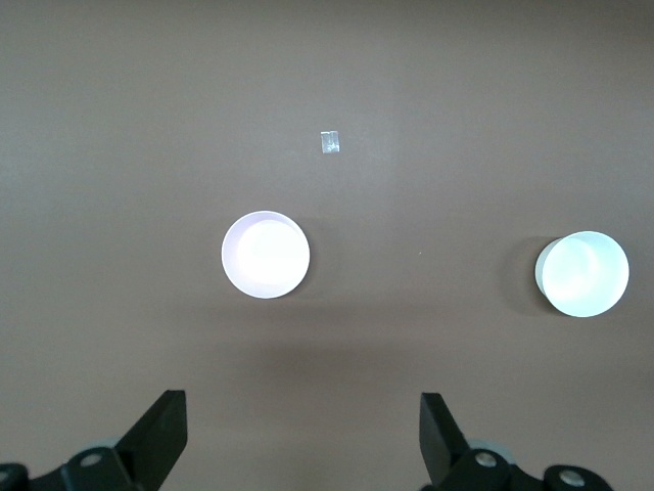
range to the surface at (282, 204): 56 cm.
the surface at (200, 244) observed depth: 56 cm.
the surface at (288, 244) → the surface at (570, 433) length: 51 cm.
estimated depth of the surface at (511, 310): 58 cm.
